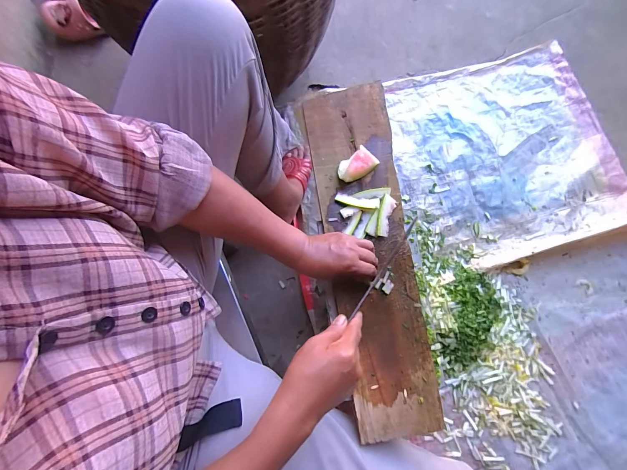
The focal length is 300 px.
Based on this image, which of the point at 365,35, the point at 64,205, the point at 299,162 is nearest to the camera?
the point at 64,205

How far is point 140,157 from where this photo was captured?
10.42 inches

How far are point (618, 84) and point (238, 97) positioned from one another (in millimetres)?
1100

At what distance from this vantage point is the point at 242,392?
1.357 feet

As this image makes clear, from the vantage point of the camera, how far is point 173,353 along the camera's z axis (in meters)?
0.266

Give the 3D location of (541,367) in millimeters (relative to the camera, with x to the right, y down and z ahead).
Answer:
(522, 304, 685)

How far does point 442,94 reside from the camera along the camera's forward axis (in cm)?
83.1

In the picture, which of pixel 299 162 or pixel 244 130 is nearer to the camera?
pixel 244 130

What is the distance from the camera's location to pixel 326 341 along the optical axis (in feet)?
1.150

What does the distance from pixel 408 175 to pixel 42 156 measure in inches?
28.64

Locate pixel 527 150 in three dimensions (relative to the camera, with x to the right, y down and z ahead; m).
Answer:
(0.566, -0.223, 0.789)

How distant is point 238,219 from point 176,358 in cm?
17.0

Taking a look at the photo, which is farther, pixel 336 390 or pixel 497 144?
pixel 497 144

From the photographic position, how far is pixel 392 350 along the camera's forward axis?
49.1cm

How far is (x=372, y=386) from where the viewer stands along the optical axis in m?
0.481

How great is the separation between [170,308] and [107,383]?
0.244 ft

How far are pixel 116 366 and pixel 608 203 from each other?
102.3 centimetres

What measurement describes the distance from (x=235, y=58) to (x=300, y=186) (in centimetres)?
39.1

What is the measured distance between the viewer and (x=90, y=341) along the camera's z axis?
0.214m

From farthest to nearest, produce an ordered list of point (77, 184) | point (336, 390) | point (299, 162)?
point (299, 162) → point (336, 390) → point (77, 184)

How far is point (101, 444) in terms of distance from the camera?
0.188 metres

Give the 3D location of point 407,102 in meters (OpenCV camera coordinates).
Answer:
(0.259, -0.366, 0.827)

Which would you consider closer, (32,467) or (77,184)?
(32,467)
